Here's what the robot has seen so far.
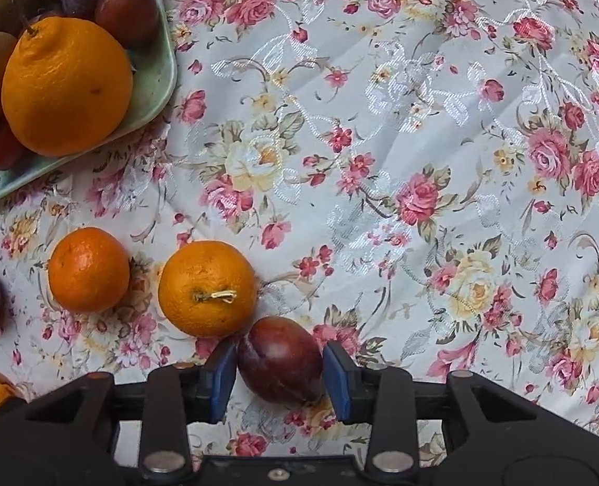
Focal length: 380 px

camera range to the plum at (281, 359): 14.3 cm
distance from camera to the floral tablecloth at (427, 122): 17.4 cm
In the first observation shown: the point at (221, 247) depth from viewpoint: 15.5 cm
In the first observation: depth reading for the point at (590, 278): 16.5 cm
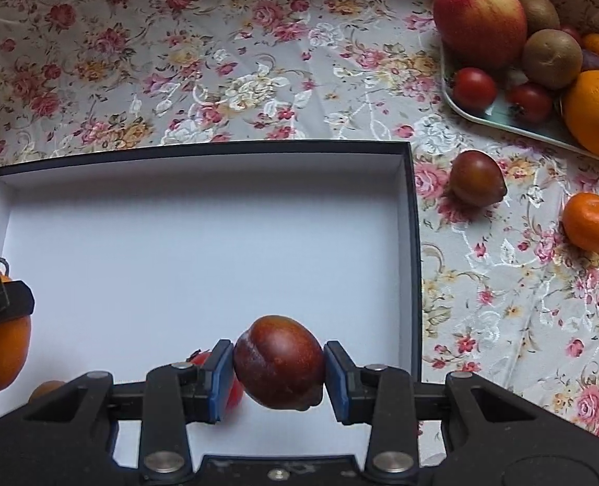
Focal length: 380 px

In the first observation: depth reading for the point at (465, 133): 17.3 cm
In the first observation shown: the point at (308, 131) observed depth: 17.7 cm
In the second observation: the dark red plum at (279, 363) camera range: 11.8 cm
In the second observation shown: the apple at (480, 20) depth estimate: 21.9 cm
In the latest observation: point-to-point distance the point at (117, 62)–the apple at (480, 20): 29.8 cm
